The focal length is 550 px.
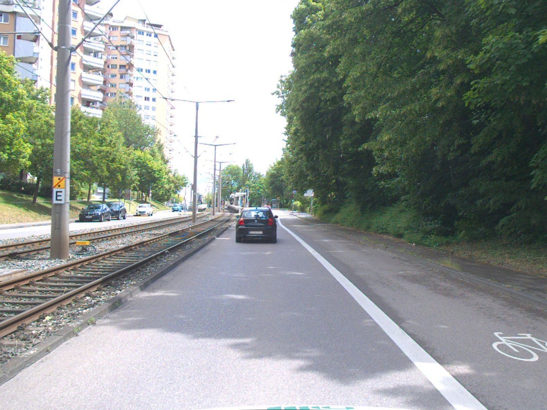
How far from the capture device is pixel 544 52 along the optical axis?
10.3m

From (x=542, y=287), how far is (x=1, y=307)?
9162 millimetres

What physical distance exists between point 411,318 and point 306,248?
1226 centimetres

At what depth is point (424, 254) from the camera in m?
16.5

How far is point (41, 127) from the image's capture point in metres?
44.0

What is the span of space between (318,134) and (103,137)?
3792cm

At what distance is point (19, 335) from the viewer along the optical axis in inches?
263

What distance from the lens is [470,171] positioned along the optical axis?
19269 mm

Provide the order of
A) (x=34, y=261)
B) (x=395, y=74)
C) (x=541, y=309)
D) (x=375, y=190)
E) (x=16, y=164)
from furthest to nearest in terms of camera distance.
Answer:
(x=16, y=164) → (x=375, y=190) → (x=395, y=74) → (x=34, y=261) → (x=541, y=309)

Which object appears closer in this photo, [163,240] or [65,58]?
[65,58]

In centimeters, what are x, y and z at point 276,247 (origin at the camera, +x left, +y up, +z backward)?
(-11, -149, -2055)

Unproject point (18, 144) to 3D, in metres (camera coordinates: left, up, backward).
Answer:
(17.17, 3.89, -37.43)

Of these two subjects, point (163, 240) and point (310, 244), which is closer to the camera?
point (310, 244)

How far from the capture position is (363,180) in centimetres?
3116

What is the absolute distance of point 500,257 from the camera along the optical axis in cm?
1445

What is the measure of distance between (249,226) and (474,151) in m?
8.78

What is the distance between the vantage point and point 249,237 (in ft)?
72.2

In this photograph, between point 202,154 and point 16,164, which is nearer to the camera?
point 16,164

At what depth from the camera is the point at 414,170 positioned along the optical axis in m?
20.6

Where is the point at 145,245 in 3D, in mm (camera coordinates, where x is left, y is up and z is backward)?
(4851, -1465, -21030)

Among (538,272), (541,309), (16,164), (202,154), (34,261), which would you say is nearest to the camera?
(541,309)

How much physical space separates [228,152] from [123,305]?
4016 cm

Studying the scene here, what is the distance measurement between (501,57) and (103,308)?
8.76m
